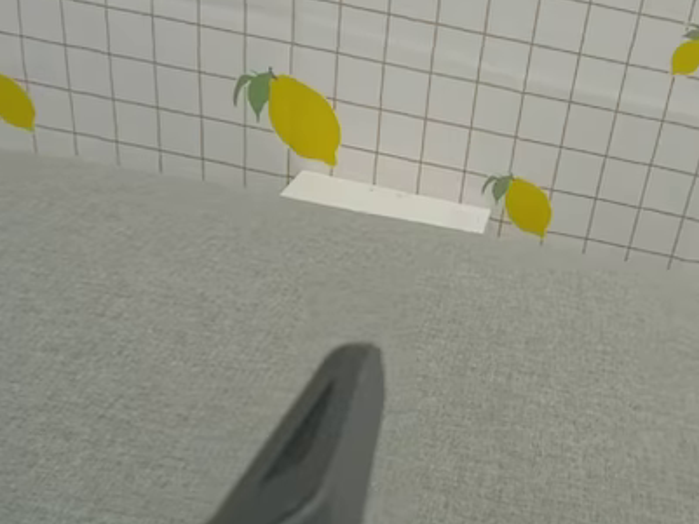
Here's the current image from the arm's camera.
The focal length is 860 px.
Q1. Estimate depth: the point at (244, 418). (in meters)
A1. 0.292 m

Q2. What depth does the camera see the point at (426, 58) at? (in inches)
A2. 35.6 in

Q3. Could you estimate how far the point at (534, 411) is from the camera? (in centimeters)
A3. 29.9 cm

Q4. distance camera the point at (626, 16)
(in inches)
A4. 32.4 in

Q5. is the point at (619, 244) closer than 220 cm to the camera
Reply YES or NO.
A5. YES

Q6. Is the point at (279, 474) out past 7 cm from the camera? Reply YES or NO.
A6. YES

